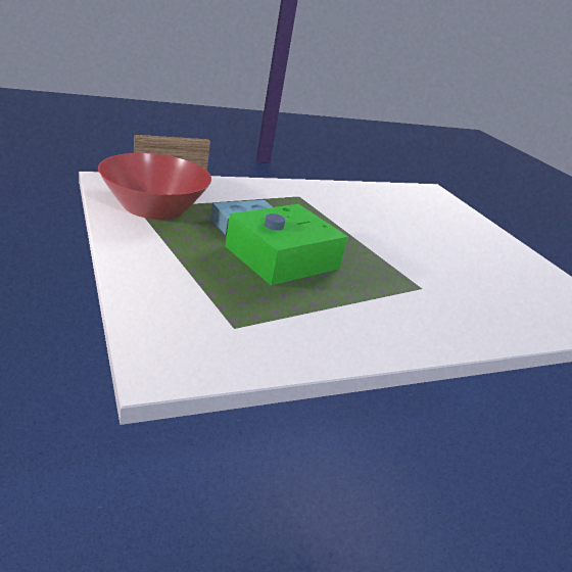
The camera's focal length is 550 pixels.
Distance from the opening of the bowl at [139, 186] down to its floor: 6.8 cm
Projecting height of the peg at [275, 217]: 1.5 cm
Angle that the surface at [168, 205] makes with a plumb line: 33 deg
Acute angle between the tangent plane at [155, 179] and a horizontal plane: 55 deg
